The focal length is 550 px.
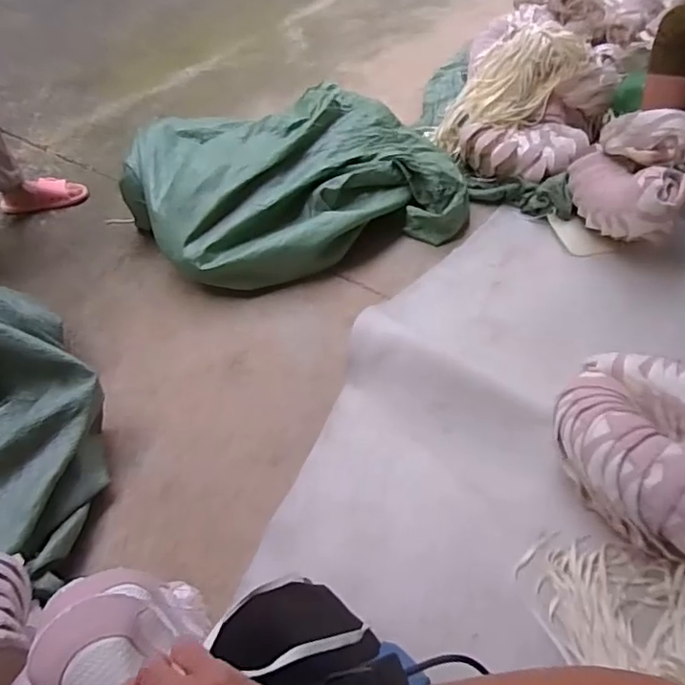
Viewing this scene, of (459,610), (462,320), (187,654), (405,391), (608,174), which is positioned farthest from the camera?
(608,174)

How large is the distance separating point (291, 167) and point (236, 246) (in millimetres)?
264

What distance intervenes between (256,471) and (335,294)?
48.4cm

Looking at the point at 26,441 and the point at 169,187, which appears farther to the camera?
the point at 169,187

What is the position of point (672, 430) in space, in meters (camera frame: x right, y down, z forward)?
(0.579, 0.154, 0.959)

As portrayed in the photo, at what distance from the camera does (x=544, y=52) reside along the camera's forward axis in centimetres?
144.3

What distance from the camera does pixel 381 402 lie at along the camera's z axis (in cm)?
108.6

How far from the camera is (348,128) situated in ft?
4.738

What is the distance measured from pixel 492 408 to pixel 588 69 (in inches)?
39.67

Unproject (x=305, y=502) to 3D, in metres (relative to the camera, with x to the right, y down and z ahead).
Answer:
(-0.066, 0.286, 0.974)

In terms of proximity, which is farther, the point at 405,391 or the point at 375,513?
the point at 405,391

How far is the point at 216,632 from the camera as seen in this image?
45.2 cm

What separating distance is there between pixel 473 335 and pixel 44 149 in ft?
5.390

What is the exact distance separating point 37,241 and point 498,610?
143.0 cm

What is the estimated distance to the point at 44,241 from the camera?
148.1 centimetres

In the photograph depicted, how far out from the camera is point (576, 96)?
1488mm

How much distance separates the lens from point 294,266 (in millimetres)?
1321

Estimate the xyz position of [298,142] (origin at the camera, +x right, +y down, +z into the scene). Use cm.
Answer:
(-11.2, -51.7, 140.8)

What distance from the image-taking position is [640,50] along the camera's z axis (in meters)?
1.396

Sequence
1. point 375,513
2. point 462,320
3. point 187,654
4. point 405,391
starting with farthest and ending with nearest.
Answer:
point 462,320, point 405,391, point 375,513, point 187,654

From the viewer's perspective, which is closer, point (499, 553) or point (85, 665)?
point (85, 665)

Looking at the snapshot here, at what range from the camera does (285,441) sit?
1053 millimetres

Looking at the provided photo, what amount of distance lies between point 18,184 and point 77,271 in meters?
0.375
